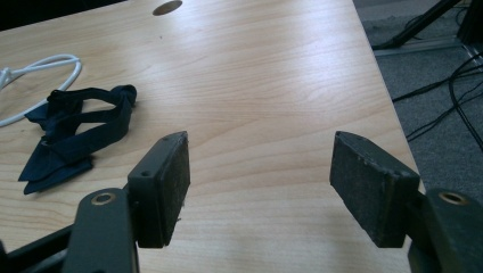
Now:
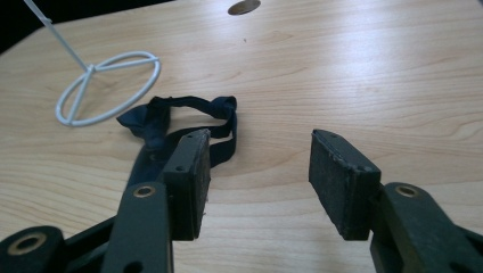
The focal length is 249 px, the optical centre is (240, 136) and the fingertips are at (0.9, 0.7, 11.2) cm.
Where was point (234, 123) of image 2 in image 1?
[124, 107]
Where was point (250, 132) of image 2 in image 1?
[148, 115]
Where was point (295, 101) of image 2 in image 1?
[191, 86]
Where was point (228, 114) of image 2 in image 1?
[120, 100]
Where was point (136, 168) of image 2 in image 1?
[31, 159]
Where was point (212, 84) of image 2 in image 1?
[124, 78]
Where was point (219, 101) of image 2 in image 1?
[116, 90]
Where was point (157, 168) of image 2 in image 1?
[55, 155]
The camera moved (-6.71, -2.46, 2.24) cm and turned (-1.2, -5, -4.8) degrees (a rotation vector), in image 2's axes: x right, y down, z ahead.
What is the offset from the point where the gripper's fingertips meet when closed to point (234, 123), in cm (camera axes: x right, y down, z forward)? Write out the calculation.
In image 1: (124, 107)
Lens distortion: small
Without the rotation = (124, 107) rotated by (1.2, 5, 4.8) degrees = (152, 94)
Shift in x = 152 − 234 = -82 px
Pixels from centre = 152 − 240 = -88 px
Depth = (focal length × move right − pixels from centre × move ahead) / shift = (249 × (-6.71) − (-88) × 2.24) / (-82) = (-1670.79 − (-197.12)) / (-82) = -1473.67 / (-82) = 18.0 cm
Right of the camera = (x − centre x) × depth / focal length = (234 − 240) × 18.0 / 249 = -0.4 cm
Down from the camera = (y − centre y) × depth / focal length = (123 − 136) × 18.0 / 249 = -0.9 cm
From the fingertips = (right, down, depth) − fingertips = (-0.4, -0.9, 18.0) − (0.9, 0.7, 11.2) = (-1.3, -1.6, 6.8) cm
Is that point where the fingertips would close? no
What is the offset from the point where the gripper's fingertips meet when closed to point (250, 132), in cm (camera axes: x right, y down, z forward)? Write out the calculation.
In image 1: (148, 115)
Lens distortion: small
Without the rotation = (148, 115) rotated by (1.2, 5, 4.8) degrees = (174, 104)
Shift in x = 174 − 250 = -76 px
Pixels from centre = 174 − 240 = -66 px
Depth = (focal length × move right − pixels from centre × move ahead) / shift = (249 × (-6.71) − (-66) × 2.24) / (-76) = (-1670.79 − (-147.84)) / (-76) = -1522.95 / (-76) = 20.0 cm
Right of the camera = (x − centre x) × depth / focal length = (250 − 240) × 20.0 / 249 = 0.8 cm
Down from the camera = (y − centre y) × depth / focal length = (132 − 136) × 20.0 / 249 = -0.3 cm
From the fingertips = (right, down, depth) − fingertips = (0.8, -0.3, 20.0) − (0.9, 0.7, 11.2) = (-0.1, -1.0, 8.8) cm
Is that point where the fingertips would close? no
